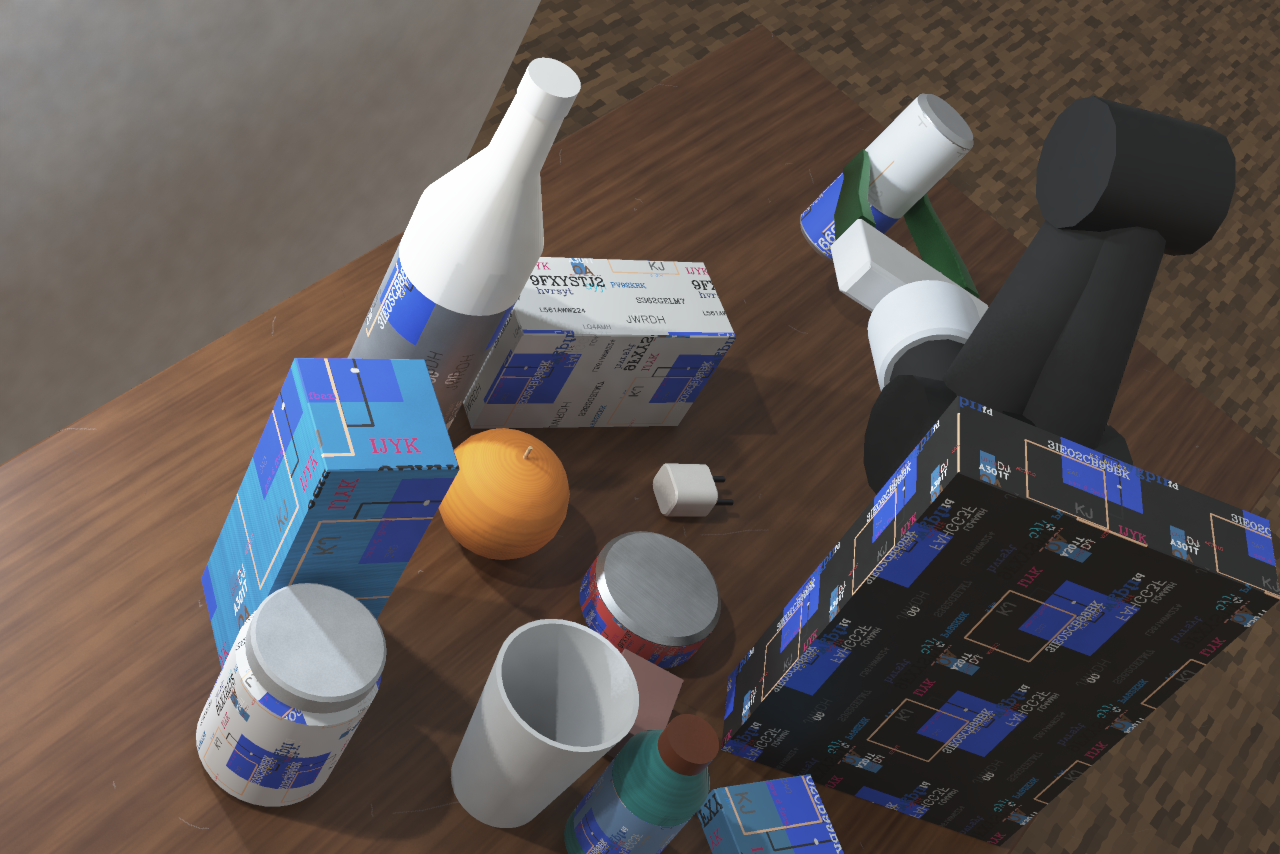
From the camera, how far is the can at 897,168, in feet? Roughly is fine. 4 ft
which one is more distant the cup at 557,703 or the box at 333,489 The cup
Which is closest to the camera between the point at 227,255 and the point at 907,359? The point at 907,359
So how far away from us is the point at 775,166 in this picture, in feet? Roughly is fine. 5 ft
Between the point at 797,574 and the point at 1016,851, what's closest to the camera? The point at 797,574
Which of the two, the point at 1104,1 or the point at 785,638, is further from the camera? The point at 1104,1
